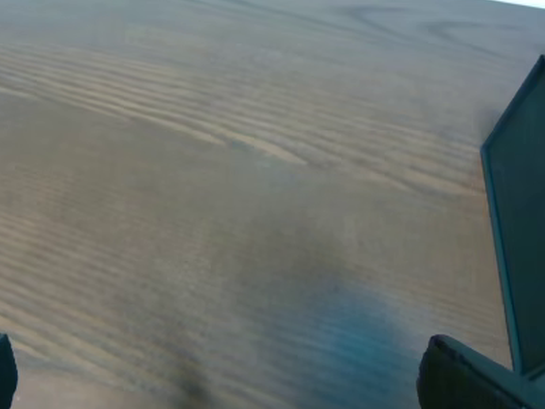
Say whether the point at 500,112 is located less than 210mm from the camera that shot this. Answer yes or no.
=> no
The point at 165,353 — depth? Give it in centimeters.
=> 22.0
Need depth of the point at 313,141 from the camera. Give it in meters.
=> 0.340
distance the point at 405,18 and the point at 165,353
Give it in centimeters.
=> 43.4
